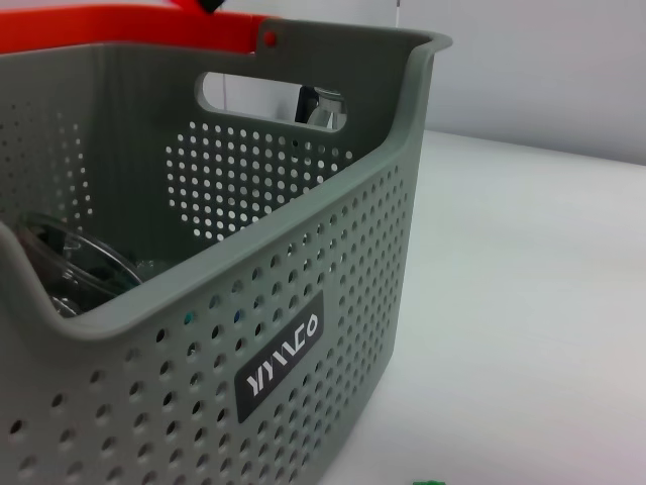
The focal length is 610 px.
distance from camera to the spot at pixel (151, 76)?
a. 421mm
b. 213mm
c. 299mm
a.
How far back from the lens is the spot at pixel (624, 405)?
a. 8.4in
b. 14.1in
b.
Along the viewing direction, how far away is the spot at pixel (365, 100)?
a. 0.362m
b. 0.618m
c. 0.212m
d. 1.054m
a.
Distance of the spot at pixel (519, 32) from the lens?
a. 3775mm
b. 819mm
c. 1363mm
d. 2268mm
b.
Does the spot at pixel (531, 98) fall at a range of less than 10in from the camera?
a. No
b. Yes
a.
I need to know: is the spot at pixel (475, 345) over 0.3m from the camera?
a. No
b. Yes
b.
